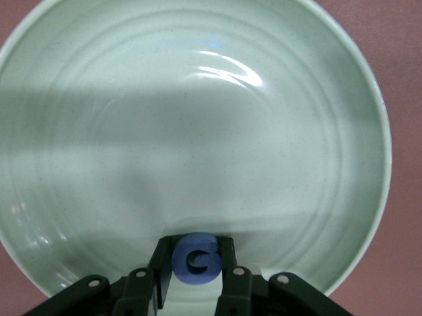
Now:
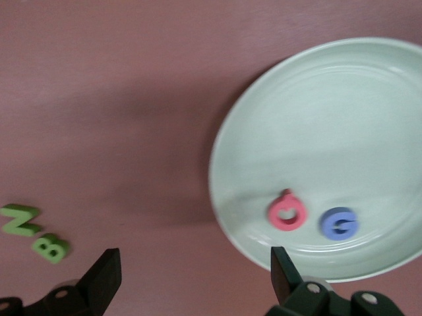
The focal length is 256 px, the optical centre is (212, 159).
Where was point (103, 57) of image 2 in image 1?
out of view
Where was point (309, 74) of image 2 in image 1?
[146, 24]
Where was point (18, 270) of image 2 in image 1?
out of view
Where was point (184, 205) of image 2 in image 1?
out of view
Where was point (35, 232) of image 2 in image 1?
out of view
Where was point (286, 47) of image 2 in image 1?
out of view
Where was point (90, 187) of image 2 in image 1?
out of view
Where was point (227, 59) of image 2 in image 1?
out of view
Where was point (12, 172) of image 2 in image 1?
out of view
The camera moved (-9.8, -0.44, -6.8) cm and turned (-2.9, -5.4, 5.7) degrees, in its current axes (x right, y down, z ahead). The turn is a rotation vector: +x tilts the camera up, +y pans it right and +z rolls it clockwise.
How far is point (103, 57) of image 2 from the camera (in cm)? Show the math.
Same point in image 1: out of view, so can't triangulate
Estimated depth ≈ 19.9 cm
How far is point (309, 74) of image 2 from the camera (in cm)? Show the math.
Same point in image 1: (146, 24)
Lens distortion: small
With the camera's turn undone = (146, 24) rotated by (2.9, 5.4, -5.7) degrees = (156, 16)
Shift in x = 156 − 309 = -153 px
Pixels from centre = 156 − 212 = -56 px
Depth = (focal length × move right − pixels from centre × move ahead) ÷ shift = (256 × (-9.8) − (-56) × (-6.8)) ÷ (-153) = (-2508.8 − 380.8) ÷ (-153) = -2889.6 ÷ (-153) = 18.9 cm
